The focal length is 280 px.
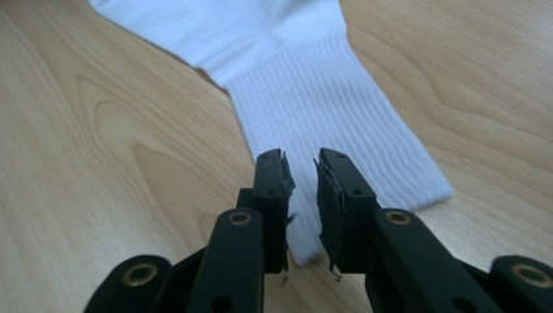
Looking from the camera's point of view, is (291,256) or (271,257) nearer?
(271,257)

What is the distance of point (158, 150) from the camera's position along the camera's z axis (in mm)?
152

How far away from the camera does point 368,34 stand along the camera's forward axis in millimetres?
159

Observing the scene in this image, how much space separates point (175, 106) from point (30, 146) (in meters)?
0.091

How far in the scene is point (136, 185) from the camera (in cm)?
14.6

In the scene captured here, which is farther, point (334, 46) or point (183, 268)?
point (334, 46)

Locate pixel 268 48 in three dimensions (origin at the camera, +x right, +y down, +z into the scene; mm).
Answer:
(-5, -63, 165)

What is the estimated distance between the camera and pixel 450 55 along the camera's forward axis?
14.6 centimetres

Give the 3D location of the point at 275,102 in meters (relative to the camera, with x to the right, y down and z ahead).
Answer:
(0.000, -0.029, 0.152)

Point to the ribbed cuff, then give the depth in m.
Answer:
(338, 111), 0.143 m

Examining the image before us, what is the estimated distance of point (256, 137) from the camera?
145 millimetres

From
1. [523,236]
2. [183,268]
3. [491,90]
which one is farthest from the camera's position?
[491,90]

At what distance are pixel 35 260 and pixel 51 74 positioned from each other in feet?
0.388

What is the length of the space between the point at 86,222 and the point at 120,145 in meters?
0.043

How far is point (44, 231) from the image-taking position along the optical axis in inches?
5.69

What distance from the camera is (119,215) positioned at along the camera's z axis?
0.142 metres

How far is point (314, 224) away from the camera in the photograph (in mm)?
105

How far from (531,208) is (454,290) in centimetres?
10.0
